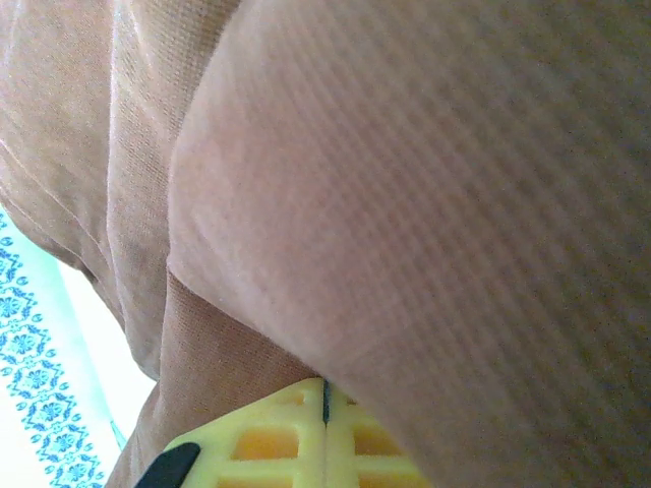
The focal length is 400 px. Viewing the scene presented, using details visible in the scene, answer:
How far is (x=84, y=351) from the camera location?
0.629 metres

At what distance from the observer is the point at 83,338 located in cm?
62.5

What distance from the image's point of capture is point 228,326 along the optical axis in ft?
0.345

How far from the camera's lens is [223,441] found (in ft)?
0.226

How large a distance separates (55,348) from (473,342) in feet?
2.319

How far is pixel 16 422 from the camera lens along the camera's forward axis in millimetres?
583

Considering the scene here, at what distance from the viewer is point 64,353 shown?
2.004ft

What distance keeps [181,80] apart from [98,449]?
0.765 metres

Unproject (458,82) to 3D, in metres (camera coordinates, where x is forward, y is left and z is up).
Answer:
(0.056, -0.019, 0.023)

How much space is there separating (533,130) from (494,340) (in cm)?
3.0

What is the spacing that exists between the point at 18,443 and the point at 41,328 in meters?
0.174

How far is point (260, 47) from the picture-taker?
2.82 inches

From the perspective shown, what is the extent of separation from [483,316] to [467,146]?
0.081ft

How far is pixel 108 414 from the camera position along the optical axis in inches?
26.15

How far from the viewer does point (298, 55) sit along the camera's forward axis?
0.068 metres

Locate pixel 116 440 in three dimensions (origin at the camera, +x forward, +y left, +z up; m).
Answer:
(0.677, 0.358, -0.329)

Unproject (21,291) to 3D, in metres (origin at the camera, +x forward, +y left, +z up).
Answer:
(0.568, 0.436, -0.062)
